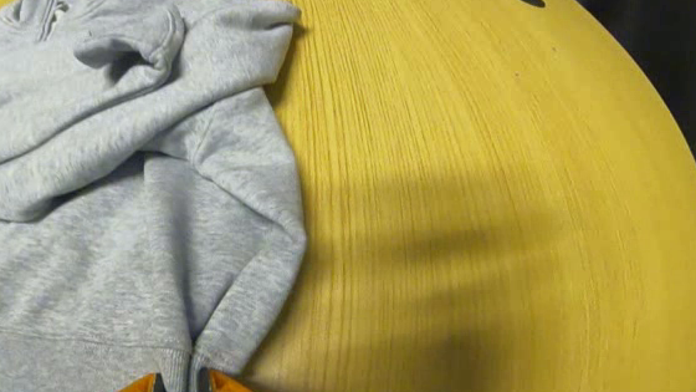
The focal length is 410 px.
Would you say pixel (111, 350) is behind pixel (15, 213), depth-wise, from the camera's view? Nope
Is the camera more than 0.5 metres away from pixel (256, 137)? Nope
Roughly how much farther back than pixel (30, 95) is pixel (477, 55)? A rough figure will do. 0.12 metres
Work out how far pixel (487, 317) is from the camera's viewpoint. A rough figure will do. 0.20 metres
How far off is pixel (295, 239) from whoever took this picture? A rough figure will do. 0.20 metres
